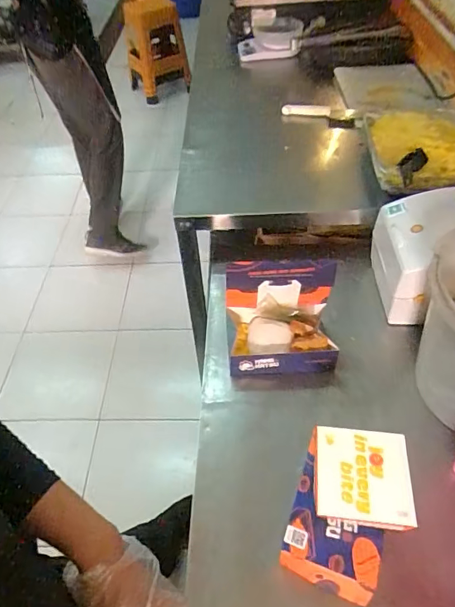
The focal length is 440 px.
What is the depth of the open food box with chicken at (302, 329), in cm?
73.1
